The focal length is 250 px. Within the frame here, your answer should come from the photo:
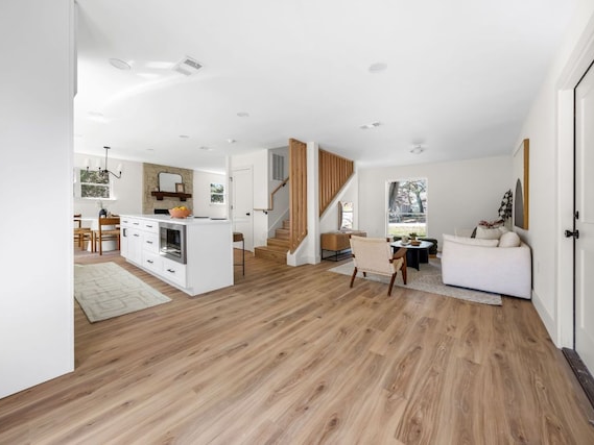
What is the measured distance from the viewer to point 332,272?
14.7 ft

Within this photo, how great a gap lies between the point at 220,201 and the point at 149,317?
7.76 metres

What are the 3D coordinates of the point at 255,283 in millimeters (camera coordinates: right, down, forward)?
(-613, 921, 3771)

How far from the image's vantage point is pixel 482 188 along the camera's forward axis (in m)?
6.57

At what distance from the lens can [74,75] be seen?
177 cm

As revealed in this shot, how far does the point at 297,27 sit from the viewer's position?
1918 millimetres

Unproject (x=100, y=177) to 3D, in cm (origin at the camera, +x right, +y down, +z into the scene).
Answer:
(-548, -125, 722)

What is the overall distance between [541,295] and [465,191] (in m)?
5.01

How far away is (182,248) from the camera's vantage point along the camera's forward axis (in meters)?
3.23

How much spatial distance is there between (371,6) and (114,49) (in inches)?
85.1

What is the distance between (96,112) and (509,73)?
5221 millimetres

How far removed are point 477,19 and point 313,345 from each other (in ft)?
9.01

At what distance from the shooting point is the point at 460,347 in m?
1.99

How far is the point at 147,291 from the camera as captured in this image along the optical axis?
135 inches

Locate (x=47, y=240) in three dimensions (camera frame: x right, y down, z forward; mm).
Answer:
(-1573, 114, 1639)

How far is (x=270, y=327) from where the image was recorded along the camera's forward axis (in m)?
2.37

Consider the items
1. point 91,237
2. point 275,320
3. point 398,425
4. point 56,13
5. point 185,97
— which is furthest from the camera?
point 91,237

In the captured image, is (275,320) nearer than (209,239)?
Yes

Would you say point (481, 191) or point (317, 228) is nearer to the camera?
point (317, 228)

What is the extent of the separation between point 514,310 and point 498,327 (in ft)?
2.17

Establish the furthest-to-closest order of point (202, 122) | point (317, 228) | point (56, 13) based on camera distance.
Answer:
1. point (317, 228)
2. point (202, 122)
3. point (56, 13)

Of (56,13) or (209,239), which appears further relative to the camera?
(209,239)

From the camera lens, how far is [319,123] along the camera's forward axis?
4093 mm
